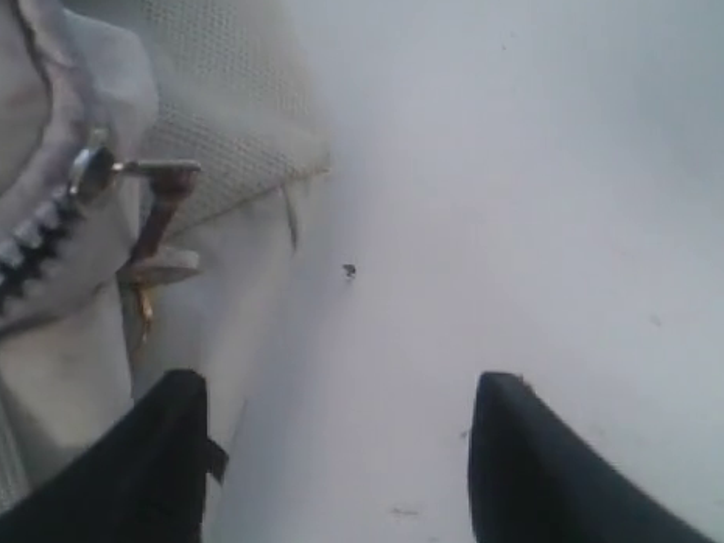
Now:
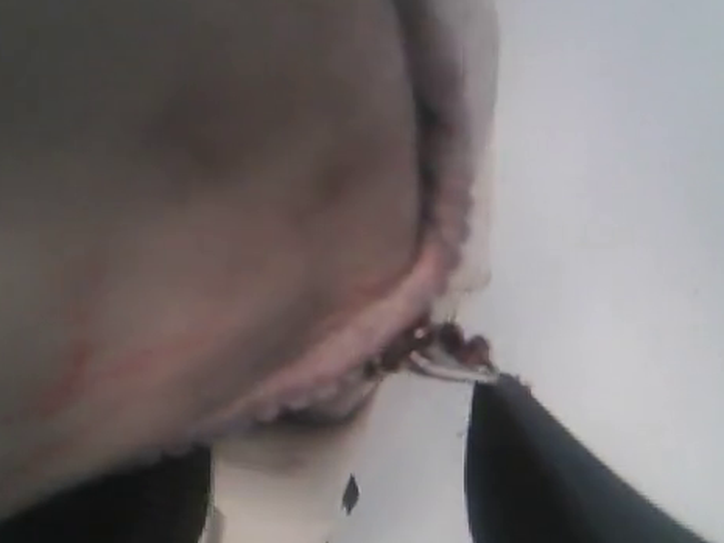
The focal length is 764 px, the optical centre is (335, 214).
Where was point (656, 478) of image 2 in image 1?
[525, 270]
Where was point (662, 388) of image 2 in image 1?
[502, 173]
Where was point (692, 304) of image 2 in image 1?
[510, 74]
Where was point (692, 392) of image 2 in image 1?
[541, 166]
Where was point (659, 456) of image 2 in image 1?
[522, 246]
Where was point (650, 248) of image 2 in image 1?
[438, 31]
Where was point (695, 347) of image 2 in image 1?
[529, 118]
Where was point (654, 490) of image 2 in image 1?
[528, 284]
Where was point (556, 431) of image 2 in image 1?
on the gripper
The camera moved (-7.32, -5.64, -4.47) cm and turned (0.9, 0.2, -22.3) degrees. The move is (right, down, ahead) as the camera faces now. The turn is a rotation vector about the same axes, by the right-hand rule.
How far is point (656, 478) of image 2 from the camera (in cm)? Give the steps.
Match in image 1: (525, 270)
Lens distortion: small
With the camera's turn undone = (525, 270) rotated by (-0.9, -0.2, 22.3) degrees = (485, 349)
Disparity in x = 485 - 656 = -171 px
Pixels from centre = 485 - 335 = 150 px
Depth = (focal length * move right - pixels from centre * move ahead) / disparity = (764 * (-7.32) - 150 * (-4.47)) / (-171) = (-5592.48 - (-670.5)) / (-171) = -4921.98 / (-171) = 28.8 cm
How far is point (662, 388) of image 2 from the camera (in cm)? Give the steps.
Match in image 1: (502, 173)
Lens distortion: small
With the camera's turn undone = (502, 173) rotated by (-0.9, -0.2, 22.3) degrees = (500, 251)
Disparity in x = 500 - 662 = -162 px
Pixels from centre = 500 - 335 = 165 px
Depth = (focal length * move right - pixels from centre * move ahead) / disparity = (764 * (-7.32) - 165 * (-4.47)) / (-162) = (-5592.48 - (-737.55)) / (-162) = -4854.93 / (-162) = 30.0 cm
